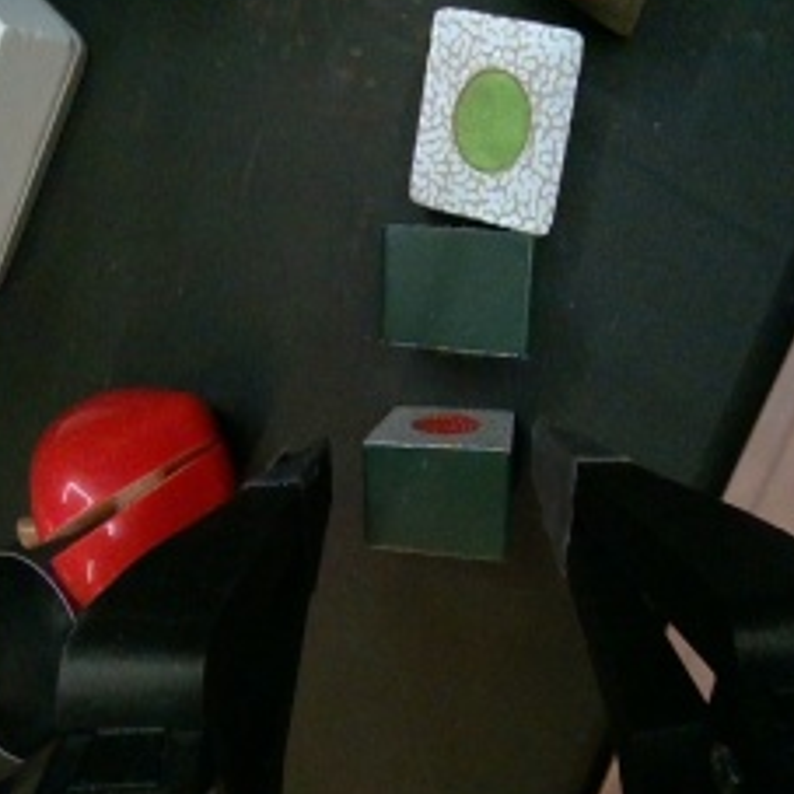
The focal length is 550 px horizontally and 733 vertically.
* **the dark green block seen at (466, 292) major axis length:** 1.4 inches
